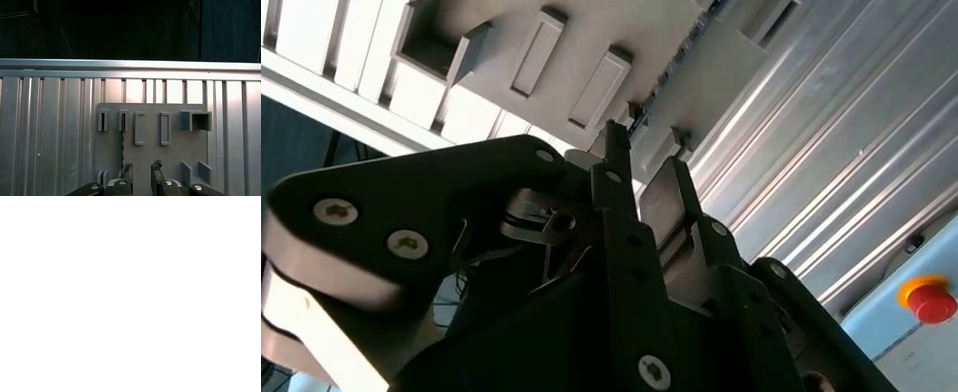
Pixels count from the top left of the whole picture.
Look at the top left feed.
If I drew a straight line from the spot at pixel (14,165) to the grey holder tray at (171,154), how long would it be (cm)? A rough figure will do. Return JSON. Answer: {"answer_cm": 29}
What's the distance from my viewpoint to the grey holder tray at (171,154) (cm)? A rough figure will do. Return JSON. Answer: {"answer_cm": 30}
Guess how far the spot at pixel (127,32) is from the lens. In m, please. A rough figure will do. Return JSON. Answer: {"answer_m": 1.13}
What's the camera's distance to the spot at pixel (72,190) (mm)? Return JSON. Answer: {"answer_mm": 298}
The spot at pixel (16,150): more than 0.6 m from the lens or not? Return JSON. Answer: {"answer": false}
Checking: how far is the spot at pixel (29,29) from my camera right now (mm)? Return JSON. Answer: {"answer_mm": 1124}
